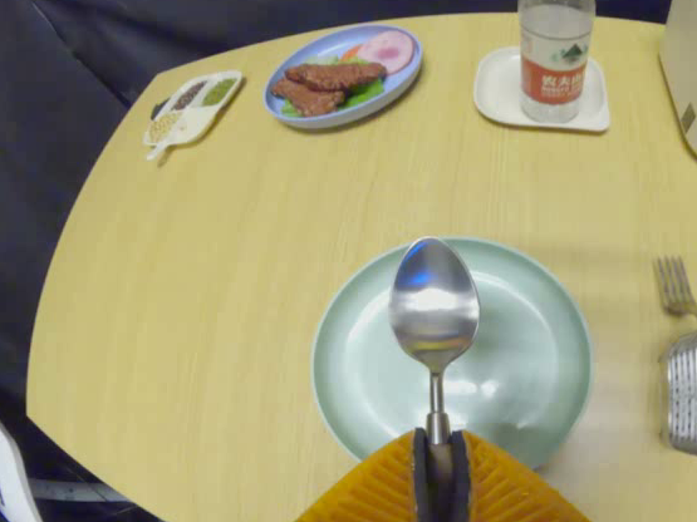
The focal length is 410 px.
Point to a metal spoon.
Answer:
(435, 308)

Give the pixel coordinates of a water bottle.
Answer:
[555,26]

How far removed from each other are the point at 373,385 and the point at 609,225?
242 mm

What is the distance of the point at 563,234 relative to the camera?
29.3 centimetres

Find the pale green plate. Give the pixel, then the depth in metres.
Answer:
(533, 365), 0.255 metres

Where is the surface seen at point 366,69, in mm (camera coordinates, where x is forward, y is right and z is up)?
(427, 8, 256)

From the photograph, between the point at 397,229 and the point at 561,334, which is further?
the point at 397,229

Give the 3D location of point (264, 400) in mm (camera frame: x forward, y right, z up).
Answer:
(326, -79, -136)

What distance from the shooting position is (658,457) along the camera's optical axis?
189 mm

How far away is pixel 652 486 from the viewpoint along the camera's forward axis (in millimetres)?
180

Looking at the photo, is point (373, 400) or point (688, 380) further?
point (373, 400)

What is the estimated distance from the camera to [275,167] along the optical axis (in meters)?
0.442

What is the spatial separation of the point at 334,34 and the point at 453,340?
0.520 meters

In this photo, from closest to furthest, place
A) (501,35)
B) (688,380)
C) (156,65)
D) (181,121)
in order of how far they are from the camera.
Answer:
1. (688,380)
2. (501,35)
3. (181,121)
4. (156,65)

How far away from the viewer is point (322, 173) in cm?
41.2

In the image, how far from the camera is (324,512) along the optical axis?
0.084 meters

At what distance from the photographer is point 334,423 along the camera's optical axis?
27.0 centimetres

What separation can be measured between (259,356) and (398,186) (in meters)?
0.219

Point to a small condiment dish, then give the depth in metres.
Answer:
(191, 108), 0.541 metres

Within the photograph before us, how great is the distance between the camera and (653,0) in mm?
372

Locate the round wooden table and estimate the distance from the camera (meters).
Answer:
(200, 277), 0.411 meters

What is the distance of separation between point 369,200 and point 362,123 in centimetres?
12.2
